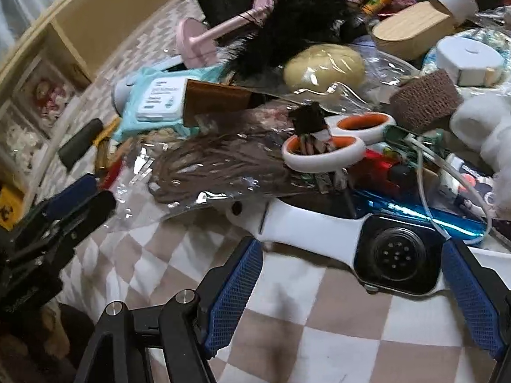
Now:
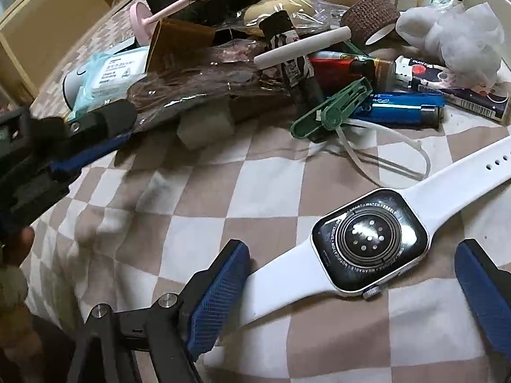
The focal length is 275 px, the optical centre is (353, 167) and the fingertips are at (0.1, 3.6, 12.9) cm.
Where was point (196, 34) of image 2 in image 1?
[227, 97]
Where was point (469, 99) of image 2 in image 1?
[510, 238]
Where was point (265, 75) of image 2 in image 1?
[294, 171]
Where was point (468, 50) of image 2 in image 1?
out of view
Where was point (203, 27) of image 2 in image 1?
[236, 87]
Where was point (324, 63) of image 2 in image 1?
[362, 159]
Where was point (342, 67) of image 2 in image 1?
[381, 170]
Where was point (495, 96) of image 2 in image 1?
out of view
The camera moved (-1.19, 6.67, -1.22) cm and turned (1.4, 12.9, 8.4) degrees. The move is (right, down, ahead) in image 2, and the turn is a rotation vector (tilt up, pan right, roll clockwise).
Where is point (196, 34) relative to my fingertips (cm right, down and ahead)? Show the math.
Same point in image 1: (227, 97)
Lens distortion: too large to triangulate
Depth ≈ 15.4 cm
Right of the camera ≈ -11.1 cm
Down from the camera ≈ -9.4 cm
Offset = (right, down, depth) - fingertips = (-11.1, -9.4, 15.4) - (0.1, 3.6, 12.9) = (-11.2, -13.0, 2.5) cm
Between the fingers? no
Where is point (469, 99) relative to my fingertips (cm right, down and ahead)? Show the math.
Same point in image 1: (510, 238)
Lens distortion: too large to triangulate
Depth ≈ 14.4 cm
Right of the camera ≈ 6.6 cm
Down from the camera ≈ -3.9 cm
Offset = (right, down, depth) - fingertips = (6.6, -3.9, 14.4) - (0.1, 3.6, 12.9) = (6.5, -7.5, 1.5) cm
Between the fingers? no
